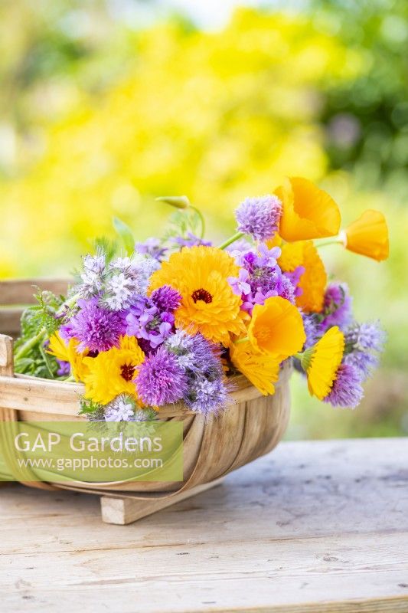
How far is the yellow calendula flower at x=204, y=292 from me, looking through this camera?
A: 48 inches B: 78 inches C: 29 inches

C

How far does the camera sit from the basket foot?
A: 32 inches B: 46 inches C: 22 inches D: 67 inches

A

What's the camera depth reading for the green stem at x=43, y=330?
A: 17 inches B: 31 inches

B

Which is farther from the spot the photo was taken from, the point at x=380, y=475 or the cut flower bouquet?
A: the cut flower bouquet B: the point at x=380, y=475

B

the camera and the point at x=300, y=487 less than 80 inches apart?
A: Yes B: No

A

